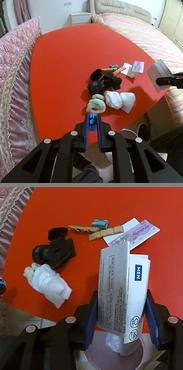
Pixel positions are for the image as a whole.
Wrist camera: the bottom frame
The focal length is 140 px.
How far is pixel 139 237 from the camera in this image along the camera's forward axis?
15.6cm

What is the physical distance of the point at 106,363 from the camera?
477mm

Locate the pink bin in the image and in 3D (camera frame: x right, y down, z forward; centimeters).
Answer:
(98,363), at (0.7, 32.6, 45.1)

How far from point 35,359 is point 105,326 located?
0.198ft

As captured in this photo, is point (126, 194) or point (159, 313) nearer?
point (159, 313)

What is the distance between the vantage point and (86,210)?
9.77 inches

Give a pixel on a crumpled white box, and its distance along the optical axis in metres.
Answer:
(120, 290), 0.089 metres

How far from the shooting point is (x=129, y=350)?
0.543 m

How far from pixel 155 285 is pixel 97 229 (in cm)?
12.7

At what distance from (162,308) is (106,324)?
0.043 meters

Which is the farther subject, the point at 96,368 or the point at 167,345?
the point at 96,368

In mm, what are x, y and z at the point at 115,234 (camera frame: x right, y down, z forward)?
(38, -69, 208)

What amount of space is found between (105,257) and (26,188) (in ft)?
1.614

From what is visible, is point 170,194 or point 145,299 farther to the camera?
point 170,194

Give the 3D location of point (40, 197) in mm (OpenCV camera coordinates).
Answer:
(-168, -232, 339)

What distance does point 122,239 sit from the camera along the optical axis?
0.563 feet

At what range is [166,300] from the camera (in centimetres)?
15.8

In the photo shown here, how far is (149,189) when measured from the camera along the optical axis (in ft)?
0.673

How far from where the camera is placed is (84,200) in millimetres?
258
